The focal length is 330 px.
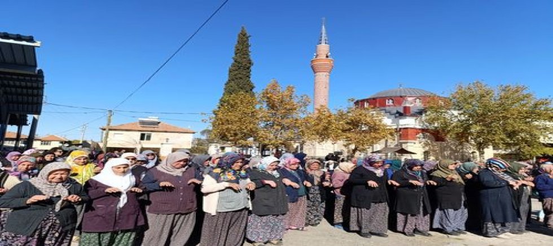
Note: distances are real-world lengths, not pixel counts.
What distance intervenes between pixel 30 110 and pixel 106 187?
18.4 metres

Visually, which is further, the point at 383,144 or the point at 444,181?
the point at 383,144

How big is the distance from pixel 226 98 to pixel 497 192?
914 inches

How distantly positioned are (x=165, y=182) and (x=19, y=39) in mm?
5507

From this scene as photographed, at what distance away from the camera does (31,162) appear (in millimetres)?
4371

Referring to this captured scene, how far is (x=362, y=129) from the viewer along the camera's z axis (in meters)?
26.7

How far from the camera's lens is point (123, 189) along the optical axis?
3.39 metres

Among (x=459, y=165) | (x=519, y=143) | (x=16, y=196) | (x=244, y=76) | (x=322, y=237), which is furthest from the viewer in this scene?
(x=244, y=76)

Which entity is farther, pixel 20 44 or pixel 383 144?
pixel 383 144

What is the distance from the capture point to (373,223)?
551 centimetres

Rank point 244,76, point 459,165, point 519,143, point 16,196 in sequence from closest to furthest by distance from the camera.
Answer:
point 16,196 < point 459,165 < point 519,143 < point 244,76

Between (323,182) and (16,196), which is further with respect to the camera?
(323,182)

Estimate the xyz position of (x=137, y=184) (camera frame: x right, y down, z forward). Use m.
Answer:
(-1.54, 0.68, 3.63)

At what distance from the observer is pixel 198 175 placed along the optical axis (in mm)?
4371

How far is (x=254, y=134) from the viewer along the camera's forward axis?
2208 cm

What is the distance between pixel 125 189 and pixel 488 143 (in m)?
26.4

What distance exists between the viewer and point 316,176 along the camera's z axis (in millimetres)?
6480

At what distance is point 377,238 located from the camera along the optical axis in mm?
5355

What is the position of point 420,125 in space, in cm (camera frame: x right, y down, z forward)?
(1408, 22, 3212)

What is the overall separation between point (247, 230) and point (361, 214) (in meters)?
2.01

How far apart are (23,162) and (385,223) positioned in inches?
214

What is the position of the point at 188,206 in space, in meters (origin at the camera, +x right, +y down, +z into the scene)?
(-1.11, 1.06, 4.14)

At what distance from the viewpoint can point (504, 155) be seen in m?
29.8
